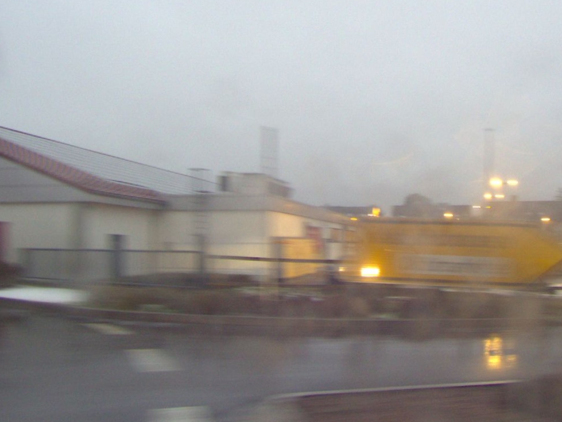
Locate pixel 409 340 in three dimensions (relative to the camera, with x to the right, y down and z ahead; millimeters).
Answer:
(2608, 2505, 11139)

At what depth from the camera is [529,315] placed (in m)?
11.9

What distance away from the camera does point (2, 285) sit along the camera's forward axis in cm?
1615

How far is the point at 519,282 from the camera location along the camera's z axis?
4.05 metres

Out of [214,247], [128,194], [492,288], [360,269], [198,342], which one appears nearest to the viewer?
[492,288]

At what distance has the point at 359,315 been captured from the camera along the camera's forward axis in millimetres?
11504

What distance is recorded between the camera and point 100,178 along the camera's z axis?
90.0 ft

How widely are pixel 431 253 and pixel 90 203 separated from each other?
21.1m

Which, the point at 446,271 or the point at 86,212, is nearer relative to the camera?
the point at 446,271

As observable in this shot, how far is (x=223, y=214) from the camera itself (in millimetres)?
27372

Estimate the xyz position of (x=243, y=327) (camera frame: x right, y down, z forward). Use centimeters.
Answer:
(-68, 213, 1073)

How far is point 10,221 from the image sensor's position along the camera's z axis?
23536 mm

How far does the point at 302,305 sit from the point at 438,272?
319 inches

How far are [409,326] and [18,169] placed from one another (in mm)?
18495

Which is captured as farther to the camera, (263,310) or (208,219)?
(208,219)

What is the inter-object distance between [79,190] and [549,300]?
56.4 feet

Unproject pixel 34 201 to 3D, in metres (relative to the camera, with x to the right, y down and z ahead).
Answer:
(-9.55, -0.31, 23.28)

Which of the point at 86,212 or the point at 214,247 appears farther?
the point at 214,247

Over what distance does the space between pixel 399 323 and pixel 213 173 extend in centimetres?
2260

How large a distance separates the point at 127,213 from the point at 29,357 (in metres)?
6.92

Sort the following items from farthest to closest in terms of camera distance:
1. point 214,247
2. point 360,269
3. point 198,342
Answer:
point 214,247 > point 198,342 > point 360,269

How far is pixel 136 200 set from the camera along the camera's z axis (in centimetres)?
2600

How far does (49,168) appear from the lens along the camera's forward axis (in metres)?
23.7
